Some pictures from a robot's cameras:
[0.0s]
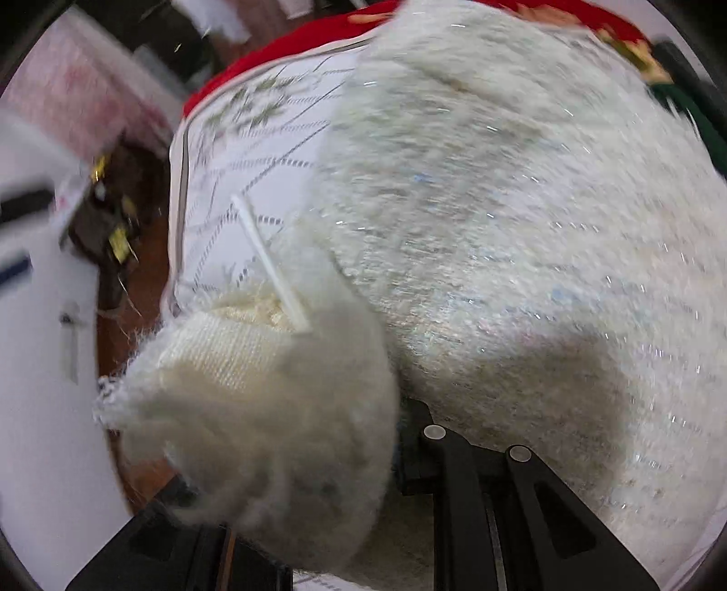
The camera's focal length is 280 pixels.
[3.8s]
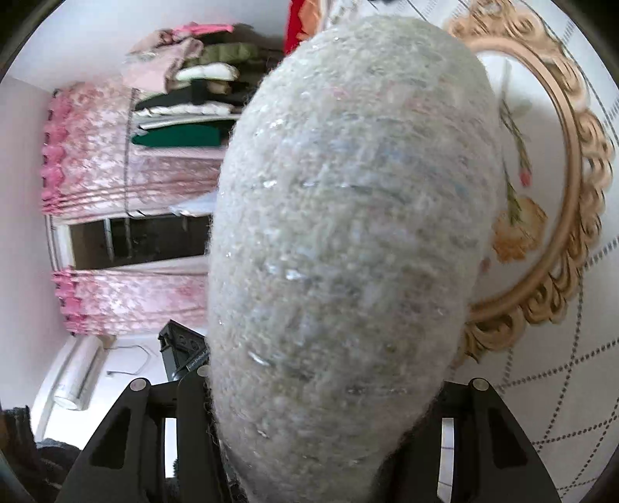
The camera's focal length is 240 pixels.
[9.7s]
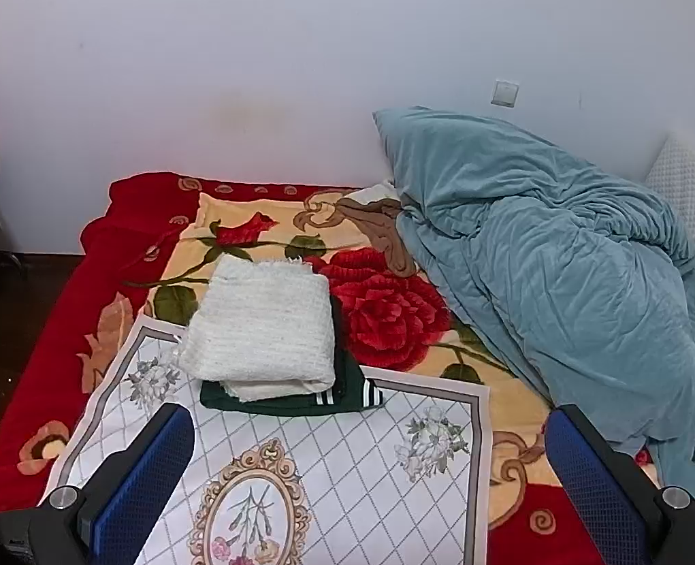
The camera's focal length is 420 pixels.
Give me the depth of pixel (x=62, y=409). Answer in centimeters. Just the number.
87.4
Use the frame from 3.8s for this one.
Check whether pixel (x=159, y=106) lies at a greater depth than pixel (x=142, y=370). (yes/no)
No.
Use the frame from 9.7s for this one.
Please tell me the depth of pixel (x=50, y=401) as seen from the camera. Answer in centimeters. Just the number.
87.9
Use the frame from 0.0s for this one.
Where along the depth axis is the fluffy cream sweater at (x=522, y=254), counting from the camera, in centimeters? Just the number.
10.8
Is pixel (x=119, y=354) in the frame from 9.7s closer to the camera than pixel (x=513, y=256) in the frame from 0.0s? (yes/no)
No.
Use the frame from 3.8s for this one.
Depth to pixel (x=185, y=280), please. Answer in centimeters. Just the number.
237.0
